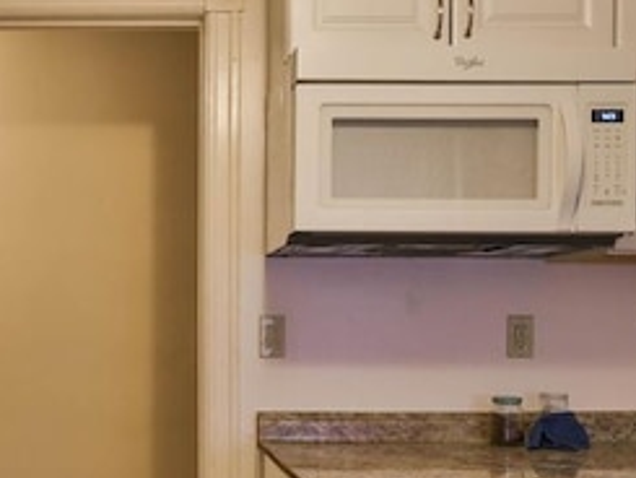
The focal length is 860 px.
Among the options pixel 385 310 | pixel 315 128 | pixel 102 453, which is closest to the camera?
pixel 315 128

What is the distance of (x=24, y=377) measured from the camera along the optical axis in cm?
322

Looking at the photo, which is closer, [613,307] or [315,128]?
[315,128]

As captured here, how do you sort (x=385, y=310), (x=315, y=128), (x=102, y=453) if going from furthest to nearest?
(x=102, y=453) → (x=385, y=310) → (x=315, y=128)

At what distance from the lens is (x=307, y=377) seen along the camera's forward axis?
245cm

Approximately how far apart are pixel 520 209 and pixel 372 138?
1.22 ft

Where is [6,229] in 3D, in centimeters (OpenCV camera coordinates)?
(-122, -5, 325)

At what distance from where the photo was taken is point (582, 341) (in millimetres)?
2636

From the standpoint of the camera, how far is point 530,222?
216 centimetres

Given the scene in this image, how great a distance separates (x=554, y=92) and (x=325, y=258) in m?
0.69

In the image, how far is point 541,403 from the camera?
256cm

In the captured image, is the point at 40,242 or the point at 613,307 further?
the point at 40,242

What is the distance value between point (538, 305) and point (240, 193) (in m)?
0.89

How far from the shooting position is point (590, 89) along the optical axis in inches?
87.4

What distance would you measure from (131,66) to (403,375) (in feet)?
5.50

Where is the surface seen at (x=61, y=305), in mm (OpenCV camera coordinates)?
(-1004, 254, 3268)

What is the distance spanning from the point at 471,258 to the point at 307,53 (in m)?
0.81

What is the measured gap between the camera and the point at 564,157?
217 centimetres

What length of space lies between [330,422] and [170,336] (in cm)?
110

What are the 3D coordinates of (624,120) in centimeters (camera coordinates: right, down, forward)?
(67, -26, 223)

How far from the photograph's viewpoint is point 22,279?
325 cm

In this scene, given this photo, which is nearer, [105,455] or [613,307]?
[613,307]

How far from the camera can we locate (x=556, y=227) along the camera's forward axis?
2.18m
